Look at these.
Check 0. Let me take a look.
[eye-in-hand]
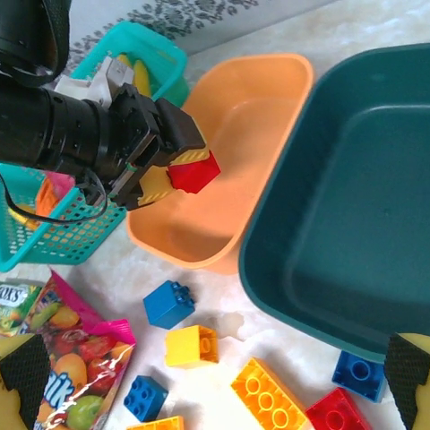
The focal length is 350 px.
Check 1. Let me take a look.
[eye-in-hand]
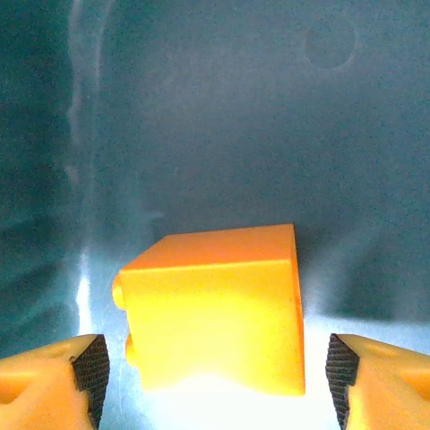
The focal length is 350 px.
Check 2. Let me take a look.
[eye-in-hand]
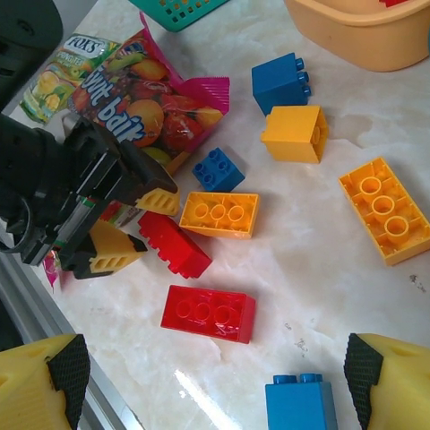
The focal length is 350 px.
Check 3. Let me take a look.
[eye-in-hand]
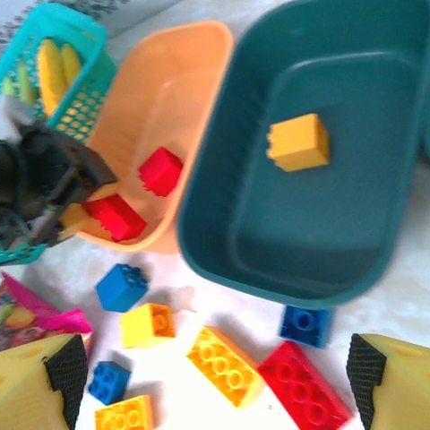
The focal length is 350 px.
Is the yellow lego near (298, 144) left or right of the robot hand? right
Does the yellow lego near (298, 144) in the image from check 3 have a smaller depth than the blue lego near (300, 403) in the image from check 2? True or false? false
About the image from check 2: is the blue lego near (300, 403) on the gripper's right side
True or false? true
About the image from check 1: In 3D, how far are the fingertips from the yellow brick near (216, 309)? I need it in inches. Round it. around 1 inch
